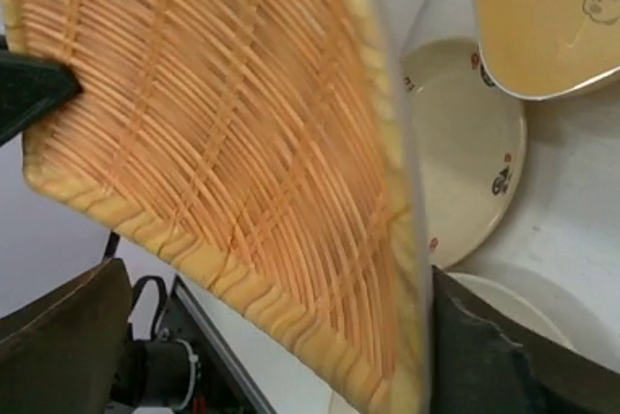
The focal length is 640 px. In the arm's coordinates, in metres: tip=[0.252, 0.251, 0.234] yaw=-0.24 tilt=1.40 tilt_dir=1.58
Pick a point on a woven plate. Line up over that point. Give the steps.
Woven plate: at (198, 47)
Spot straight below the gripper: (361, 291)
Error right in the image ≈ -0.039 m
Error up in the image ≈ 0.085 m
Image right, in the arm's axes = (cos(yaw), sin(yaw)) = (cos(-0.24), sin(-0.24)) = (0.971, -0.238)
Image up, in the arm's axes = (-sin(yaw), cos(yaw)) = (0.238, 0.971)
Move = error right × image right + error up × image up = -0.039 × (0.971, -0.238) + 0.085 × (0.238, 0.971) = (-0.018, 0.092) m
New position = tip + move = (0.252, 0.251) + (-0.018, 0.092) = (0.234, 0.343) m
Length of the move = √((-0.018)² + 0.092²) = 0.094 m
Already lined up (within 0.02 m)? 0.094 ≥ 0.02, so no
